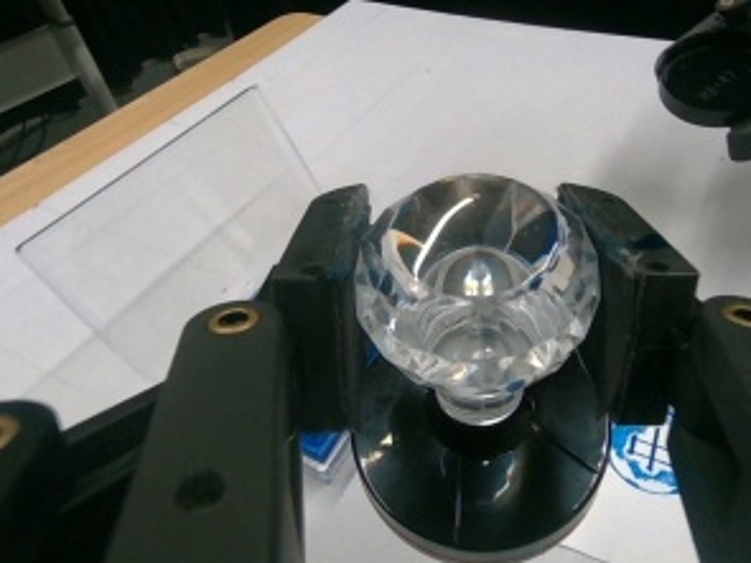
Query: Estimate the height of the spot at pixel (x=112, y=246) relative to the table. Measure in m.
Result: around 0.071 m
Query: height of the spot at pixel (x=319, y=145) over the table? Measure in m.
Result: around 0.000 m
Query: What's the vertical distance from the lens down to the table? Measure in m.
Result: around 0.221 m
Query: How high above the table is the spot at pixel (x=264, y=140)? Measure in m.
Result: around 0.067 m
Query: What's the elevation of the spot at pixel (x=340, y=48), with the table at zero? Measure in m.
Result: around 0.000 m
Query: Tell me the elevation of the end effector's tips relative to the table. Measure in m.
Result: around 0.149 m
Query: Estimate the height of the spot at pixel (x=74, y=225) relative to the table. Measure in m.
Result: around 0.087 m
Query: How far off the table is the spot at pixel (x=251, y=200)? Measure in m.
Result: around 0.046 m
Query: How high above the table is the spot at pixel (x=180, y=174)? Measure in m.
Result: around 0.078 m
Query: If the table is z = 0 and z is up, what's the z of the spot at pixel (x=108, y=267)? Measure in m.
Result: around 0.065 m
